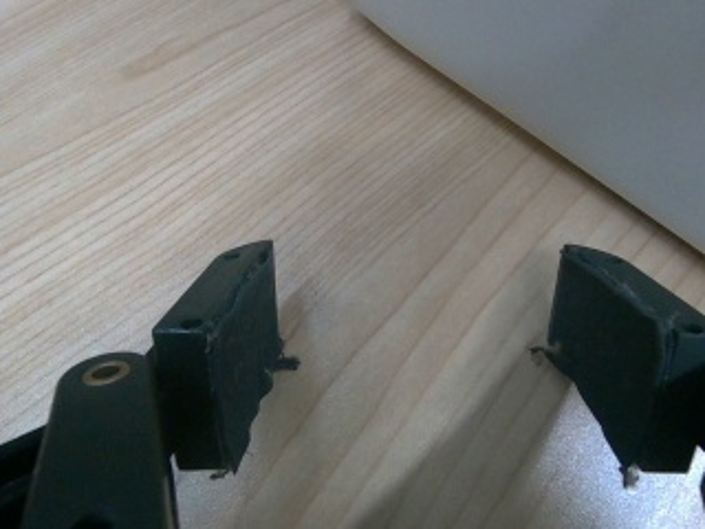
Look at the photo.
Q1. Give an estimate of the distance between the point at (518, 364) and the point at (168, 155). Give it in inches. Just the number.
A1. 4.0

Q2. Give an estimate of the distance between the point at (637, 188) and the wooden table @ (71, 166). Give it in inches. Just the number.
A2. 5.6

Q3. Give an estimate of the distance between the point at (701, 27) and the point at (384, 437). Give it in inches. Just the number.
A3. 3.6

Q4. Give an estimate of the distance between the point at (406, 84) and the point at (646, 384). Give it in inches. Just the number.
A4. 4.0

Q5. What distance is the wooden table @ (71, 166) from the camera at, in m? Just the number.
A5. 0.128

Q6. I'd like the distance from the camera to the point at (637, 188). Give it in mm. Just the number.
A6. 107

